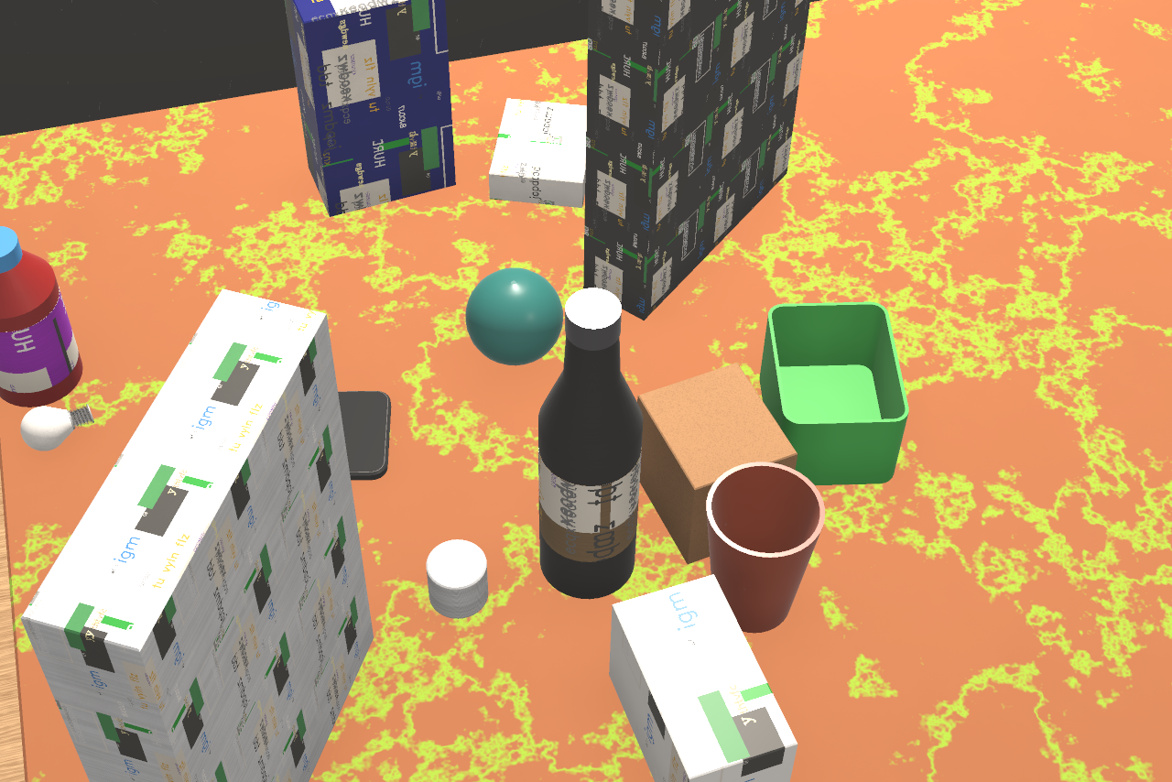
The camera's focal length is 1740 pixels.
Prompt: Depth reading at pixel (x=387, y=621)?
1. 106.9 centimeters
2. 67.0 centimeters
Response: 1

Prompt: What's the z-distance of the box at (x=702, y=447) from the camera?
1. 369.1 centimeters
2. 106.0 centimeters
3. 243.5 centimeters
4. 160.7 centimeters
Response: 2

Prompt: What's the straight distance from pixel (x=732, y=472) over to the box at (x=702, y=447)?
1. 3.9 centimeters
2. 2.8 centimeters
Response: 1

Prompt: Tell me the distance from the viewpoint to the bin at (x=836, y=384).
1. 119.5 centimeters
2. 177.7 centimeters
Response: 1

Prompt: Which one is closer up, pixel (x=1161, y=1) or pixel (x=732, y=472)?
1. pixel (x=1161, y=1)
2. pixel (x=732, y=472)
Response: 2

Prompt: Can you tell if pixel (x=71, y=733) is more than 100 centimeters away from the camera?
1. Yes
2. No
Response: 2

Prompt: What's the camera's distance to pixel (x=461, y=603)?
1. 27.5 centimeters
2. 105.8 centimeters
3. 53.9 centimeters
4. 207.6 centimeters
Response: 2

